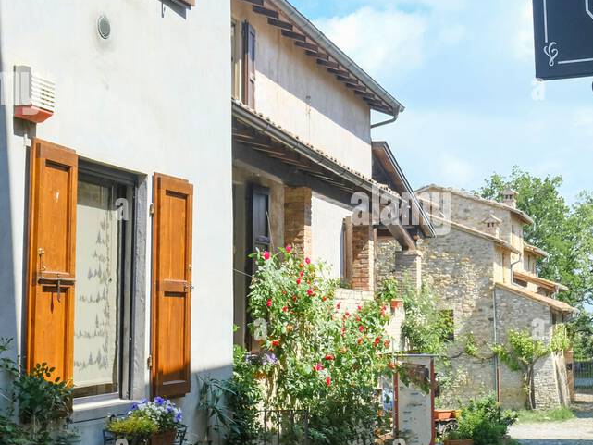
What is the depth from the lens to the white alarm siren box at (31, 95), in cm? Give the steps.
Edges: (29, 66), (29, 123)
Real size across the line of sight ~ 32.2 cm
Size in the image = 123 - 66 = 57 px
Focal length ~ 930 px
Distance from the camera = focal length * real size / size in the image = 930 * 32.2 / 57 = 525.4 cm
